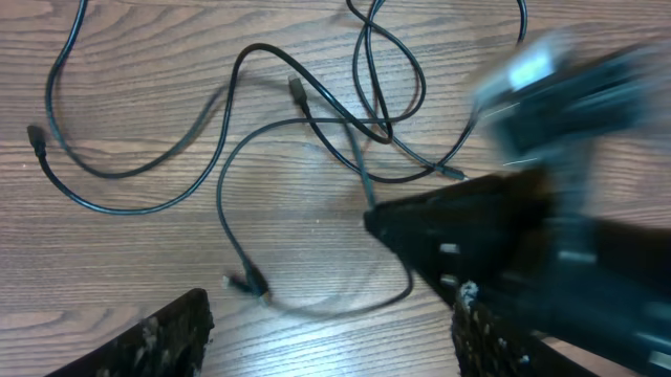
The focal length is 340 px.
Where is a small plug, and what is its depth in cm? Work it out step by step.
Position in the image: (36, 132)
Edge pixels: (34, 125), (40, 156)
Size in pixels = √((40 - 34)² + (156 - 125)²) = 32 px
Actual size ≈ 2.9 cm
Distance = focal length × actual size / size in pixels = 340 × 2.9 / 32 = 30.8 cm
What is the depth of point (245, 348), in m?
0.346
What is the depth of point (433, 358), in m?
0.369
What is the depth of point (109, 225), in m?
0.322
